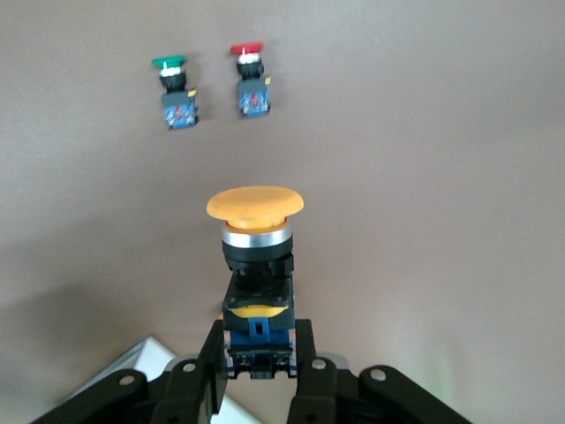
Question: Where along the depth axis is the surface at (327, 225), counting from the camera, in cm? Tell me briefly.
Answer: Estimated at 48.9 centimeters.

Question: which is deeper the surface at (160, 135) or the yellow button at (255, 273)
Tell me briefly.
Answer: The more distant is the surface at (160, 135).

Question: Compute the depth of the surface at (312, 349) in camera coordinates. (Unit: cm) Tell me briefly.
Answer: Roughly 13.1 centimeters.

